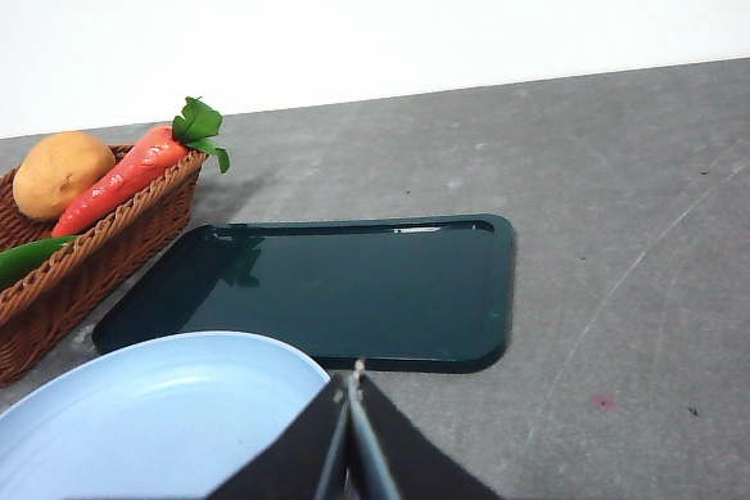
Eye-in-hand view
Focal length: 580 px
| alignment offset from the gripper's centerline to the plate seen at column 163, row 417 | left 0.10 metres / down 0.10 metres |
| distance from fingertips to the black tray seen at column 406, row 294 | 0.24 metres |
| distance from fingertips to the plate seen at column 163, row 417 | 0.21 metres |
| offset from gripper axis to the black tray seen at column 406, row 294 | right 0.04 metres / down 0.07 metres |
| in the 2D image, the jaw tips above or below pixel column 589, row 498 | above |
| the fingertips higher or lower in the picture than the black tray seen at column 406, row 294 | lower |
